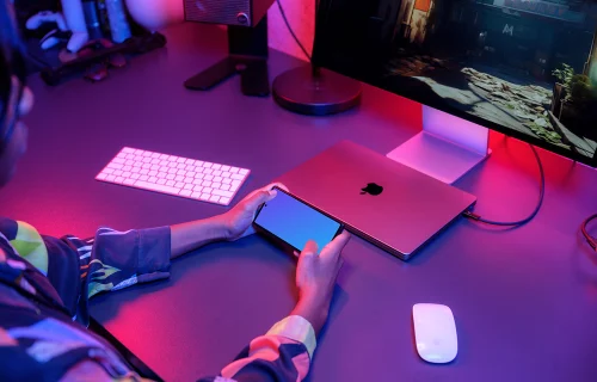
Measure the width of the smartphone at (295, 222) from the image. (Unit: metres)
The real-world width of the smartphone at (295, 222) is close to 0.08 m.
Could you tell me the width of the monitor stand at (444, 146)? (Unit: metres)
For the monitor stand at (444, 146), the width is 0.20 m.
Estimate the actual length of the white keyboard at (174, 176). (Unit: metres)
Based on the photo, the length of the white keyboard at (174, 176) is estimated at 0.26 m.
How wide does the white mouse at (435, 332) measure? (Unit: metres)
A gripper closing on the white mouse at (435, 332) needs an opening of about 0.06 m.
